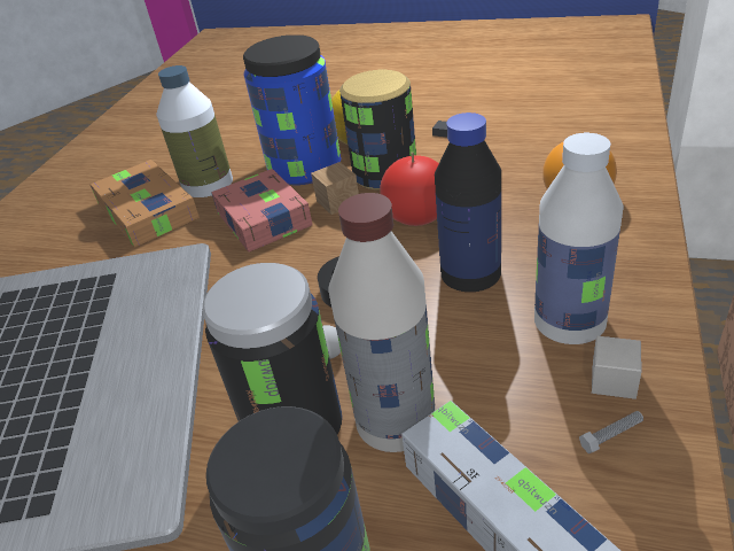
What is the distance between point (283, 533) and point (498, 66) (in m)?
0.80

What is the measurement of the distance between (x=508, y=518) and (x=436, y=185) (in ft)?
0.88

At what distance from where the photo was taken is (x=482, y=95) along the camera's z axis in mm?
888

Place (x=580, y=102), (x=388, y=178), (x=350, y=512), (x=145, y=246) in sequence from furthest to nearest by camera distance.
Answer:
1. (x=580, y=102)
2. (x=145, y=246)
3. (x=388, y=178)
4. (x=350, y=512)

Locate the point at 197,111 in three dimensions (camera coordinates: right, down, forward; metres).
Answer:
(-0.181, -0.175, 0.715)

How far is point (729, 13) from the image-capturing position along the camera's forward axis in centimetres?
131.6

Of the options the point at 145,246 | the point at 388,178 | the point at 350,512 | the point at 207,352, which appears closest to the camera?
the point at 350,512

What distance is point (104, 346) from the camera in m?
0.57

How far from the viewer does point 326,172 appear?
709mm

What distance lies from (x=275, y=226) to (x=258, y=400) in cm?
28.5

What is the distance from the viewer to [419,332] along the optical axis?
410mm

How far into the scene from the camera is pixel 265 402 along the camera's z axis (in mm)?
422

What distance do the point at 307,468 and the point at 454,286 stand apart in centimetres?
29.2

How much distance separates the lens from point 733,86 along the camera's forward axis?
1.40 m

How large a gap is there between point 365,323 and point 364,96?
1.134 ft

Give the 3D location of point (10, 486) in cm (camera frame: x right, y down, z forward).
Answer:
(-25.0, 14.8, 46.9)

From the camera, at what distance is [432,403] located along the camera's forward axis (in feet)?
1.53

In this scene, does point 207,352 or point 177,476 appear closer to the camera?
point 177,476

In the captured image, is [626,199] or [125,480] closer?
[125,480]

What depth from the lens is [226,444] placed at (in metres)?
0.35

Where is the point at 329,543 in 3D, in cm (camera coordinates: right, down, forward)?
(-1.9, 13.6, 33.9)

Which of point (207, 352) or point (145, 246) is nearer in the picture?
point (207, 352)

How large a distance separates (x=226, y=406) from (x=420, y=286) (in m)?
0.21
